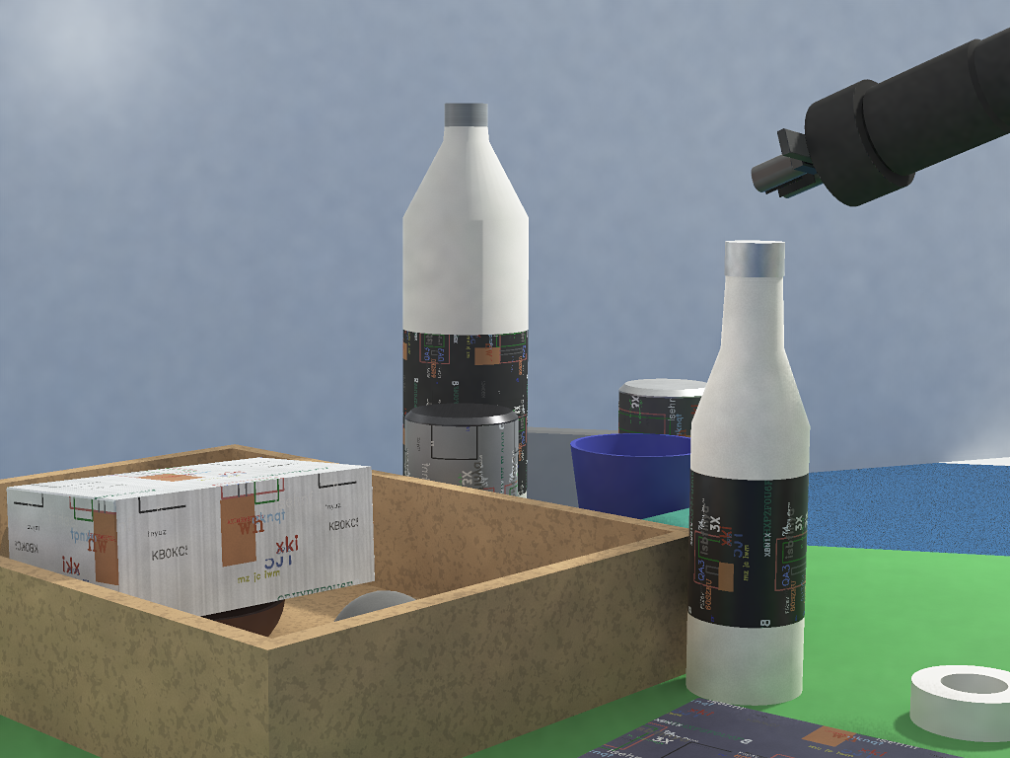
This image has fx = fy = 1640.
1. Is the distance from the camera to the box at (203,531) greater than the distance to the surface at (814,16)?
Nope
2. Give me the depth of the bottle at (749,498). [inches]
~31.9 in
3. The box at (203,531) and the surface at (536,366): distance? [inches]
~153.0 in
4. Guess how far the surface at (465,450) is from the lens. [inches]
~40.8 in
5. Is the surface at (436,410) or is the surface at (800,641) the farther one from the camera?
The surface at (436,410)
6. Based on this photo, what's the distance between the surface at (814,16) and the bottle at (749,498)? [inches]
~170.5 in
